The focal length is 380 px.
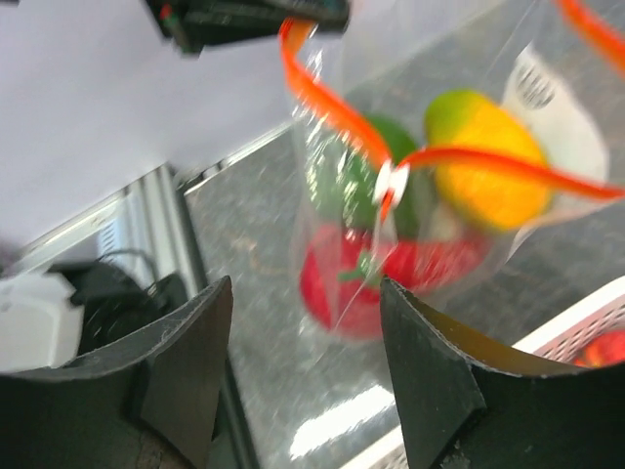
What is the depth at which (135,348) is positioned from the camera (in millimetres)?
83

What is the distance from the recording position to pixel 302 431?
33.4cm

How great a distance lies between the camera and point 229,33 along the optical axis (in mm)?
192

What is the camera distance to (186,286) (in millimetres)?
461

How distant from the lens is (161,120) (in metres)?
0.552

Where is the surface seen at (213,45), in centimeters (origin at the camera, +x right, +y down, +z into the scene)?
(-5.2, -10.1, 20.2)

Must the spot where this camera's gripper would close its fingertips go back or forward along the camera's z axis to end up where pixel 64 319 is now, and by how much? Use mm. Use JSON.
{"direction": "forward", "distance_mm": 118}

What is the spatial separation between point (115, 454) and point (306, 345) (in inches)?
12.59

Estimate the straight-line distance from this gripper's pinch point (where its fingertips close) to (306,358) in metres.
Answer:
0.238

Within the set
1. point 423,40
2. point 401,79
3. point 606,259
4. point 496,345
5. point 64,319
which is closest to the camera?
point 496,345

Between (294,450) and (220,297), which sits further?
(294,450)

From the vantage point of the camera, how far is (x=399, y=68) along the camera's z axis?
0.532 metres

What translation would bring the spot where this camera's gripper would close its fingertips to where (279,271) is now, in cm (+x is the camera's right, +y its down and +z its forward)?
(-3.3, 1.9, 27.8)

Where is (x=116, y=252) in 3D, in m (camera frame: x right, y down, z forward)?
(-0.271, 0.024, 0.530)

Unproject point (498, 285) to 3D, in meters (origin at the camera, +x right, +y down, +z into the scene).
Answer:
(0.169, 0.045, 0.341)

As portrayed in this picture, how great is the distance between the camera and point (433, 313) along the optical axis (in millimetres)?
106

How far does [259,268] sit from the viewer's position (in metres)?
0.439

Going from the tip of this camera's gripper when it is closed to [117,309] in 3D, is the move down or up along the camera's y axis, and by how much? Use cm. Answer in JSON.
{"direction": "down", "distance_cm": 3.8}

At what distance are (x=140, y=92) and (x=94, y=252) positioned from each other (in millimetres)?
237

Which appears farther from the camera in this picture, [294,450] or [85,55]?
[85,55]

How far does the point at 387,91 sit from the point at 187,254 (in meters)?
0.343

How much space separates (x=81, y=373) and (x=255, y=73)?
0.554m

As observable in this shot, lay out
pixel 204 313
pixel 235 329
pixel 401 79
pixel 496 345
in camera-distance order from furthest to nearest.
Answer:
1. pixel 401 79
2. pixel 235 329
3. pixel 204 313
4. pixel 496 345

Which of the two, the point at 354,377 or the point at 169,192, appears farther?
the point at 169,192

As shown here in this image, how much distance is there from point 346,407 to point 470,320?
0.133 metres

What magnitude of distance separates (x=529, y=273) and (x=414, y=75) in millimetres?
311

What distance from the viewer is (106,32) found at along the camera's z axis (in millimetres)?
448
